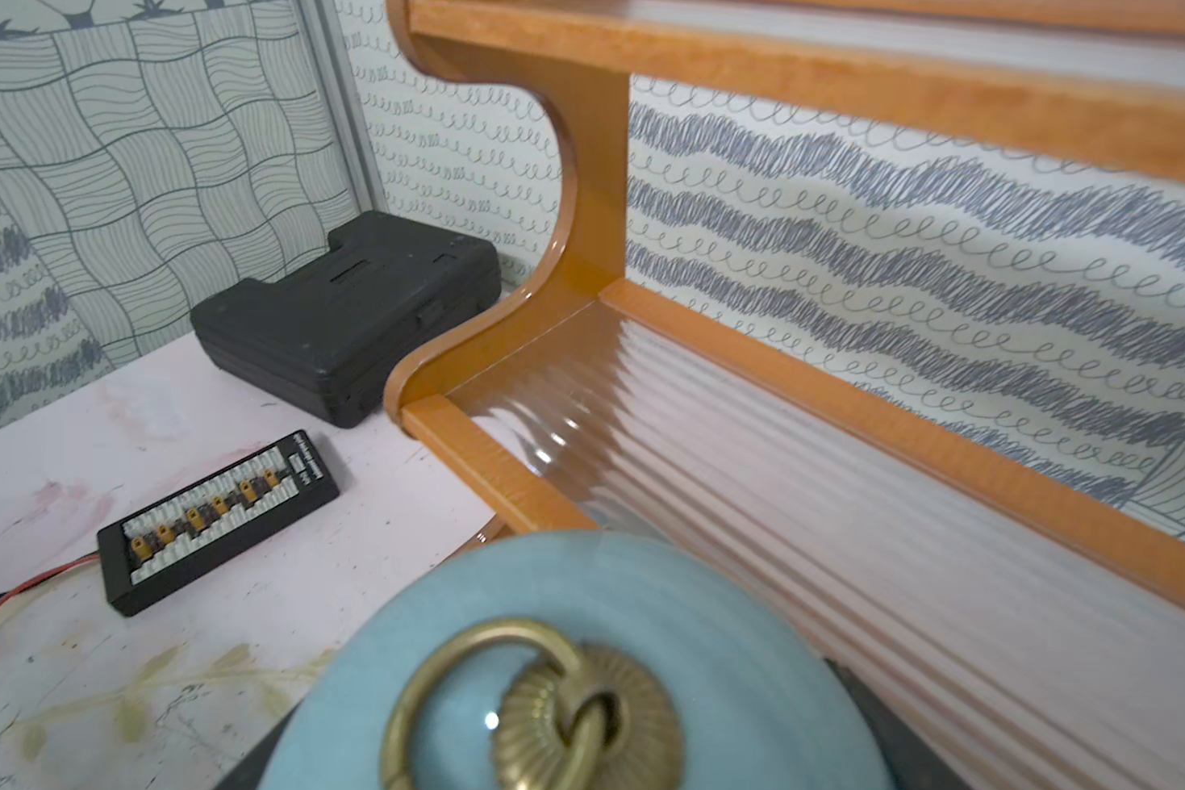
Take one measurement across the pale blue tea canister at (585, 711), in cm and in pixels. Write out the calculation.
True size ≈ 7.4 cm
Edge pixels: (297, 711), (857, 711)
Size in pixels = 857 − 297 = 560 px
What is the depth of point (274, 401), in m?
0.49
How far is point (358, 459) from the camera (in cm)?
43.5
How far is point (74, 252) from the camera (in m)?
0.51
